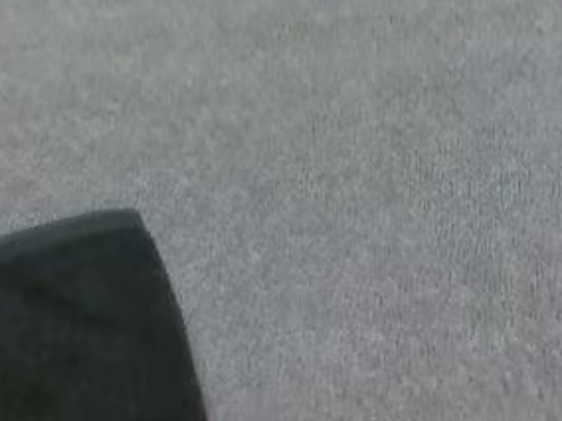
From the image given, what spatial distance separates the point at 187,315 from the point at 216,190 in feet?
0.150

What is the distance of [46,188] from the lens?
423 millimetres

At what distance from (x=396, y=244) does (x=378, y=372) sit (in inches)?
1.84

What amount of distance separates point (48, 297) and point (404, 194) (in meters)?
0.129

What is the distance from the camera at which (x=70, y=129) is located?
1.414 feet

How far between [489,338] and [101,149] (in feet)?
0.497

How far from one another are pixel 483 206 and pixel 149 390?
0.137 m

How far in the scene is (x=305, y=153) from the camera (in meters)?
0.434

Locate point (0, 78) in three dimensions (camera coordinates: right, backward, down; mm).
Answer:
(-99, -435, -47)

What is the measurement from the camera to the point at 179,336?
404 mm

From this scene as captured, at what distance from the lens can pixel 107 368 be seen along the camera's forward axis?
1.295 ft

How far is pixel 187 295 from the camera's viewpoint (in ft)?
1.361

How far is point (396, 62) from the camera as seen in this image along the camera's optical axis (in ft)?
1.471

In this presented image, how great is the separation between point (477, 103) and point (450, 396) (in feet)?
0.362

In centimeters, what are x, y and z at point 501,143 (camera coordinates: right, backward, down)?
(8.2, -44.3, -2.5)

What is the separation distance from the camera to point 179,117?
43.5 cm

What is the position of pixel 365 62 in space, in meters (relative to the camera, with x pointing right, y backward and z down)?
(0.031, -0.447, -0.055)

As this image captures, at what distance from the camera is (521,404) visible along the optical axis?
1.358ft
